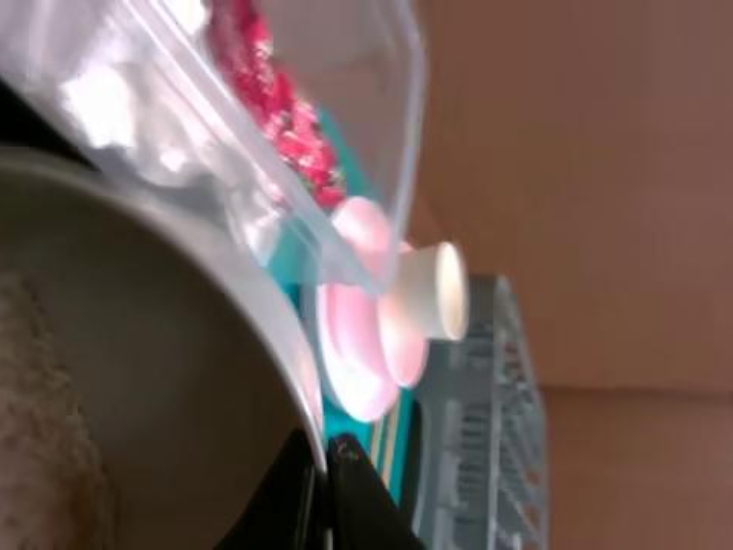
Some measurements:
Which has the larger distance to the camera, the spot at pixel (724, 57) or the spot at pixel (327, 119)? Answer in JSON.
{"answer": "spot at pixel (724, 57)"}
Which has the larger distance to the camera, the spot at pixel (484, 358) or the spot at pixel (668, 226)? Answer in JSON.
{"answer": "spot at pixel (668, 226)"}
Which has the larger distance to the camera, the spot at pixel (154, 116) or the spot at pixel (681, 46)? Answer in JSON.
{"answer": "spot at pixel (681, 46)"}
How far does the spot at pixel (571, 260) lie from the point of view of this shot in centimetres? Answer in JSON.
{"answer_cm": 77.0}
